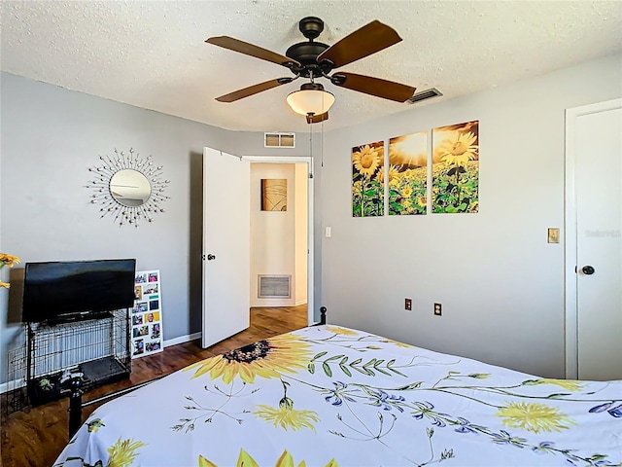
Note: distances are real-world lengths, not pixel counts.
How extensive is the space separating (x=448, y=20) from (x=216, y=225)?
2.74 metres

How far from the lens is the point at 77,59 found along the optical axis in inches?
93.4

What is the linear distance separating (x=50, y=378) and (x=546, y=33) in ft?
13.5

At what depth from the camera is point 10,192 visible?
2.60 m

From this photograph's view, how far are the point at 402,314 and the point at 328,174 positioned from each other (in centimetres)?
185

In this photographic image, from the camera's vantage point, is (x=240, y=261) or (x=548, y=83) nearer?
(x=548, y=83)

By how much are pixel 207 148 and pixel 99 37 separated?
1.54 metres

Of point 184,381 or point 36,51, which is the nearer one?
point 184,381

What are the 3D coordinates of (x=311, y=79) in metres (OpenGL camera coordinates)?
(0.00, 0.89, -1.98)

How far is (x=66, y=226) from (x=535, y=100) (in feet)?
12.9

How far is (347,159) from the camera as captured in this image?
4012mm

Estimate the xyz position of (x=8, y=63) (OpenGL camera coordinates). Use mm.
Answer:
(-2145, 1202, -2436)

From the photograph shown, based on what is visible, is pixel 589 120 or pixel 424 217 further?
pixel 424 217

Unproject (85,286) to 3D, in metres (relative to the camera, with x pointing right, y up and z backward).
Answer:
(-1.82, -0.43, -2.76)

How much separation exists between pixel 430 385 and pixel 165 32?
7.60 ft

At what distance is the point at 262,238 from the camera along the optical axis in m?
5.59

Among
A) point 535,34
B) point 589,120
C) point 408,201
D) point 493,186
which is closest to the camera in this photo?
point 535,34

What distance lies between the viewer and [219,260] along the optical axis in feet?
12.2

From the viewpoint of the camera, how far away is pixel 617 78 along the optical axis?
92.1 inches

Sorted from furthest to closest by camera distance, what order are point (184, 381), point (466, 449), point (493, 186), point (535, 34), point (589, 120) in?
point (493, 186) > point (589, 120) > point (535, 34) > point (184, 381) > point (466, 449)

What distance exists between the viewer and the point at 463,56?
2346 mm

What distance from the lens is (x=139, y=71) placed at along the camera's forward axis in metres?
2.55

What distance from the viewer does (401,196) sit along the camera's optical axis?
353cm
